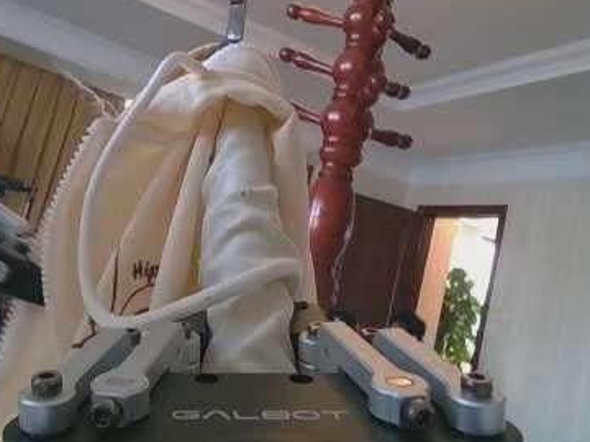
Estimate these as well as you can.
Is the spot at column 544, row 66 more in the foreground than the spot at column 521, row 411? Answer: yes
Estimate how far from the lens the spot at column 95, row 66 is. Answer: The spot at column 95, row 66 appears at a camera distance of 4.46 m.
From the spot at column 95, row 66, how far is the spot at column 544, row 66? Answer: Taking depth into account, the spot at column 95, row 66 and the spot at column 544, row 66 are 2.92 m apart.
